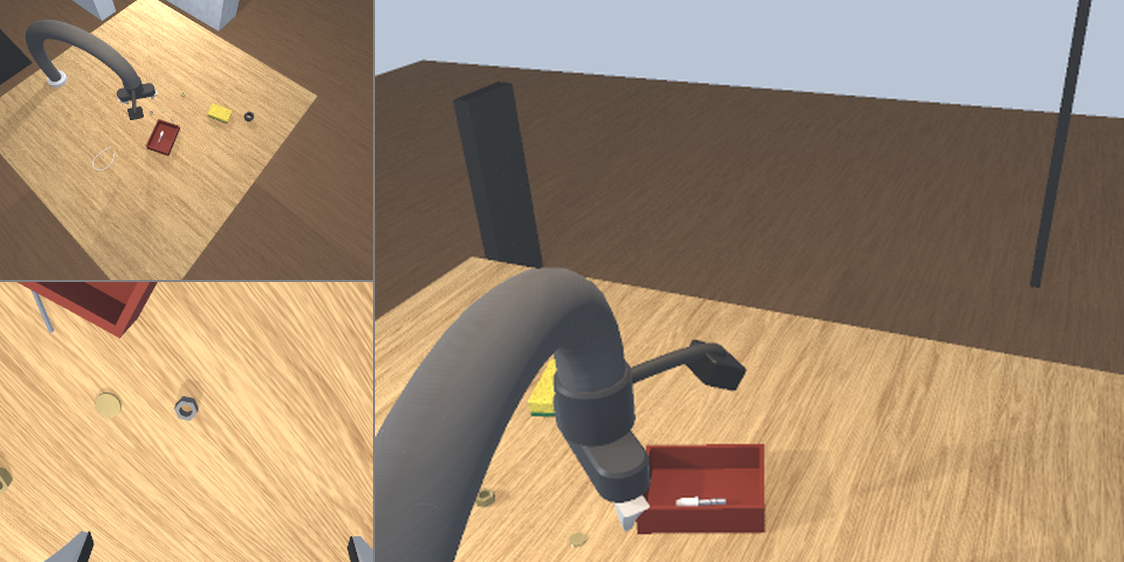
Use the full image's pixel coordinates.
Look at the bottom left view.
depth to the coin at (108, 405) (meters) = 0.25
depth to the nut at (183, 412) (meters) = 0.25
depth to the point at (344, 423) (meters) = 0.24
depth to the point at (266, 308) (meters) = 0.21
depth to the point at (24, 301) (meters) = 0.23
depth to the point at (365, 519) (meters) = 0.28
